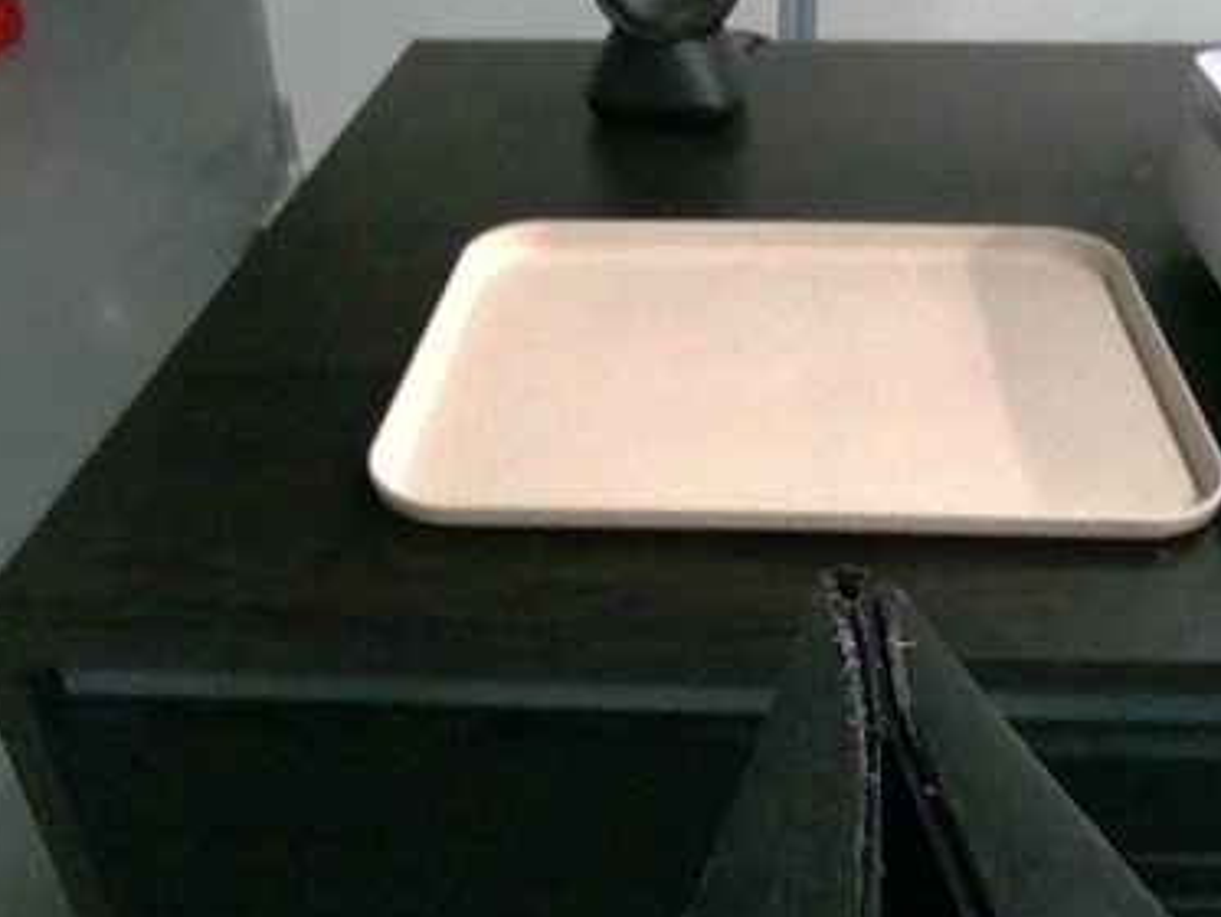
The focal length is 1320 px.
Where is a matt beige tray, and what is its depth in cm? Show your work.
Position in the image: (702, 374)
Endpoints: (412, 369), (1184, 384)
Size in pixels = sqrt((1184 - 412)^2 + (384 - 369)^2) = 772 px
Real size ≈ 29.9 cm
Depth = focal length * real size / size in pixels = 1320 * 29.9 / 772 = 51.1 cm
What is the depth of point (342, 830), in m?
0.440
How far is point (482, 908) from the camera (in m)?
0.454
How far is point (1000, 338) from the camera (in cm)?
55.2
